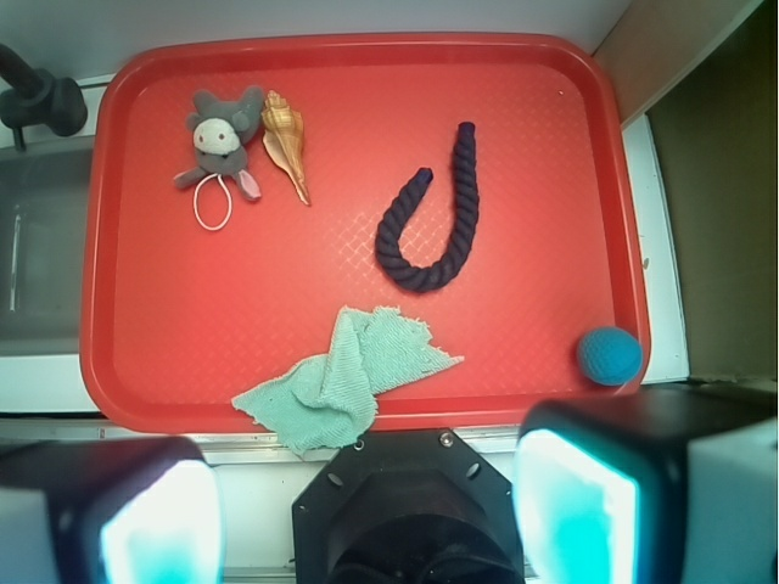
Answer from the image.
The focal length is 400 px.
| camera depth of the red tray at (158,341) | 289 mm |
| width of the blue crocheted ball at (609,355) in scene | 43 mm |
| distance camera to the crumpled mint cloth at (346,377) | 269 mm |
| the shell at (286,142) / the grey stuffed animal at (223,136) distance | 43 mm |
